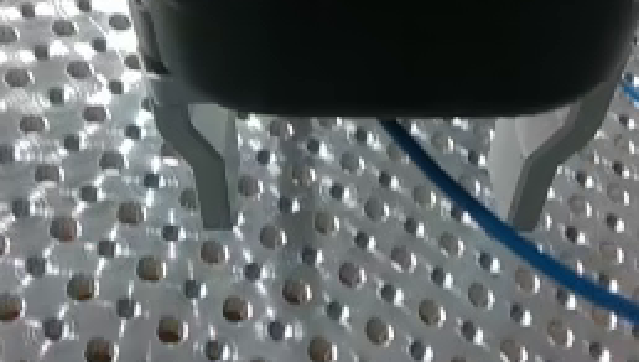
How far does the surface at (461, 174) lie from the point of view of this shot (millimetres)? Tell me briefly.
Approximately 280 millimeters.
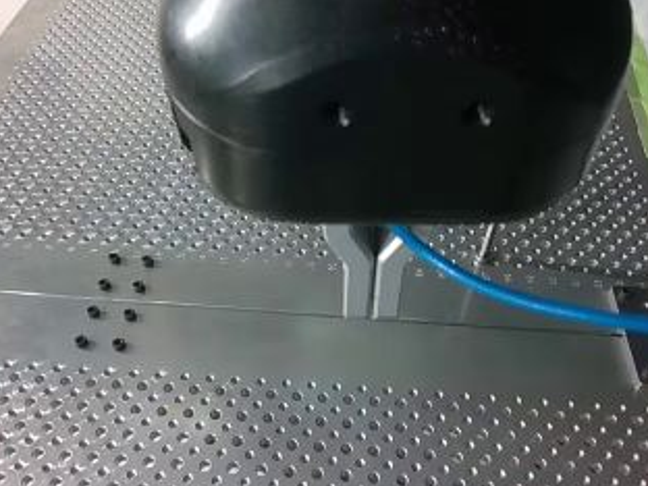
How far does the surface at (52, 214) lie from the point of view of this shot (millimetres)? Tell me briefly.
Approximately 611 millimeters.
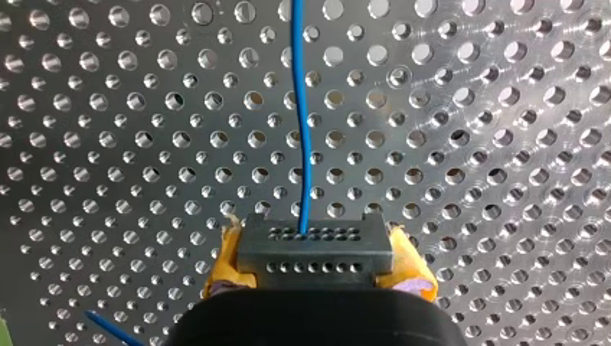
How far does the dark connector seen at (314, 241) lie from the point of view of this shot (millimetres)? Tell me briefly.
Approximately 117 millimeters.
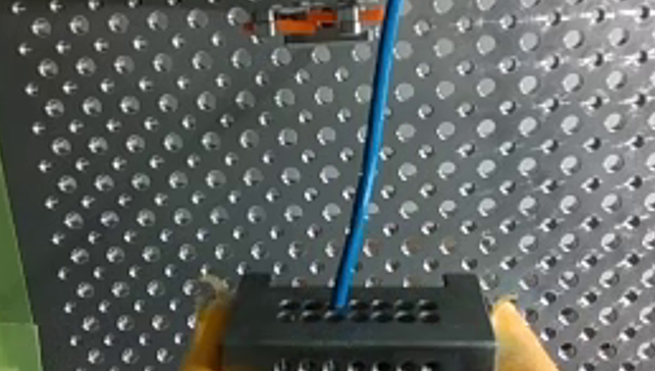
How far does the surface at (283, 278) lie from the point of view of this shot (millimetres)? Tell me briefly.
Approximately 407 millimeters.
